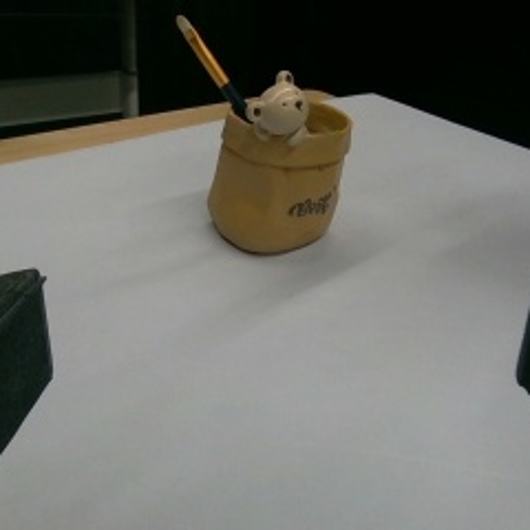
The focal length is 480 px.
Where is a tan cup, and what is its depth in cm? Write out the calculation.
Location: (274, 186)
Endpoints: (217, 163), (338, 188)
Size in pixels = √((338 - 217)² + (188 - 163)²) = 124 px
Actual size ≈ 7.7 cm
Distance from the camera = focal length × actual size / size in pixels = 480 × 7.7 / 124 = 29.8 cm
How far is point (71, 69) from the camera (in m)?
1.623
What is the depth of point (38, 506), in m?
0.165
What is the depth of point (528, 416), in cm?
21.9
